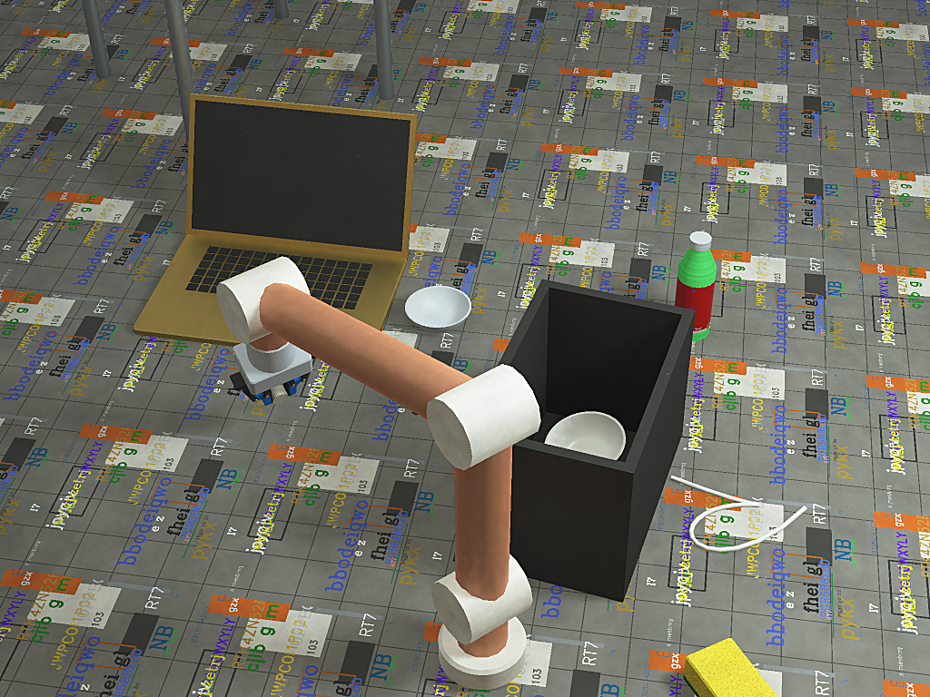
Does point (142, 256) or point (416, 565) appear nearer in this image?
point (416, 565)

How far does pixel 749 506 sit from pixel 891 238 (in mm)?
650

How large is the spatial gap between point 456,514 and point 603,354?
0.456 metres

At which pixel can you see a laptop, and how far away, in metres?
(290, 207), 2.273 metres

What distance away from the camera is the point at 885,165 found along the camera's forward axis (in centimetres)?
245.2

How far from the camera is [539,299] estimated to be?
6.049 ft

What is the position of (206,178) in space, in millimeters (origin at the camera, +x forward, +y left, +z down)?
(2287, 404, -266)

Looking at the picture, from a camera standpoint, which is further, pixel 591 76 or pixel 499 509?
pixel 591 76

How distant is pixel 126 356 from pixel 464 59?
972mm

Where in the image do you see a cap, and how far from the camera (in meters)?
(279,394), 1.906 meters

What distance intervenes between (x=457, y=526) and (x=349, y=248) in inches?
32.81

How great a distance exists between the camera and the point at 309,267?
7.362 feet

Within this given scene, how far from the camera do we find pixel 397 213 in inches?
88.32

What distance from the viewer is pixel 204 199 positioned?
7.531ft

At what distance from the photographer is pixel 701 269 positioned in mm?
2037

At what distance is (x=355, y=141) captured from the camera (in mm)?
2229

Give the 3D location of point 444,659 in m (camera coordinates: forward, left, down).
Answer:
(1.657, 0.023, 0.352)

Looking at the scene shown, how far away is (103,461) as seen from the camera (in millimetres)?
1947

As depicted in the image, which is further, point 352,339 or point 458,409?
point 352,339
